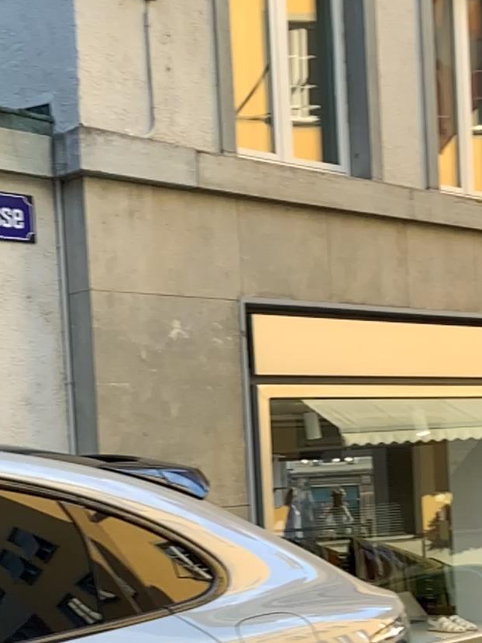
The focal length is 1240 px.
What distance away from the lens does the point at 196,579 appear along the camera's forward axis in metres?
2.81

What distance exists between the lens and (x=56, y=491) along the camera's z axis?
269 cm

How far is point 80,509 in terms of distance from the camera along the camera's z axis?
273 centimetres

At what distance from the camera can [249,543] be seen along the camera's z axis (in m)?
3.00

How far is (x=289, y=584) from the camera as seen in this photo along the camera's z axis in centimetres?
295
